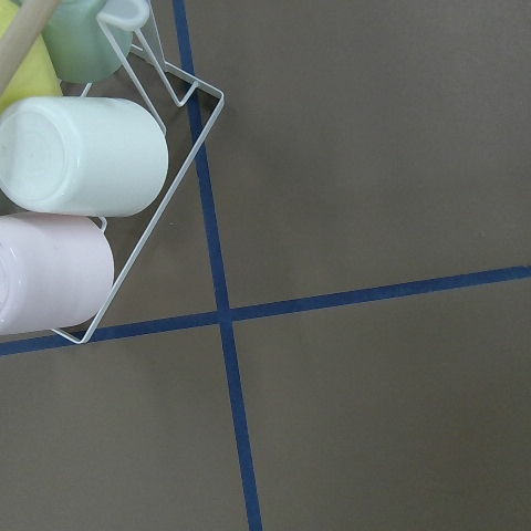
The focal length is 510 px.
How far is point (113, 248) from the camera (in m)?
0.411
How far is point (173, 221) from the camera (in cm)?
41.1
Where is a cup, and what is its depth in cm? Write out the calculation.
Pixel: (69, 155)
Edge pixels: (77, 213), (81, 97)
Span in pixels = √((81 - 77)² + (213 - 97)²) = 116 px
Physical span ≈ 6.2 cm
Distance = focal length · physical span / span in pixels = 510 · 6.2 / 116 = 27.3 cm
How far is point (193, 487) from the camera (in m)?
0.389
